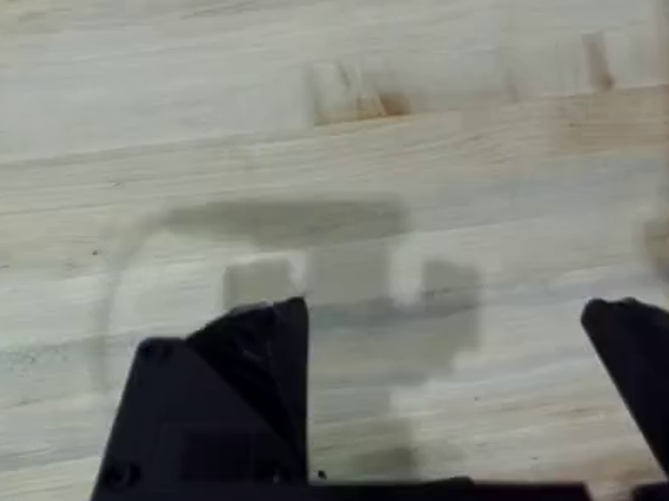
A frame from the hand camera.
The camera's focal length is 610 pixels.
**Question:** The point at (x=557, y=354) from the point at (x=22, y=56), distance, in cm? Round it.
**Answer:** Going straight from the point at (x=557, y=354) to the point at (x=22, y=56) covers 47 centimetres.

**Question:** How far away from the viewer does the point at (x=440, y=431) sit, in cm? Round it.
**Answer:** From the lens, the point at (x=440, y=431) is about 48 centimetres away.

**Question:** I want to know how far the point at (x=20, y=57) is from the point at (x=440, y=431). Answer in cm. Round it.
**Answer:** A straight line from the point at (x=20, y=57) to the point at (x=440, y=431) would be 43 centimetres long.

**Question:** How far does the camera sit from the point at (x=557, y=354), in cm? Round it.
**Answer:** The picture puts the point at (x=557, y=354) at a depth of 49 centimetres.

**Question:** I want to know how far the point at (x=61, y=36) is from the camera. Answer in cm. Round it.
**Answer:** Seen from the camera, the point at (x=61, y=36) lies at a depth of 45 centimetres.

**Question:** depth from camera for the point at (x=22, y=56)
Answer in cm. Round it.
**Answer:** From the lens, the point at (x=22, y=56) is about 45 centimetres away.

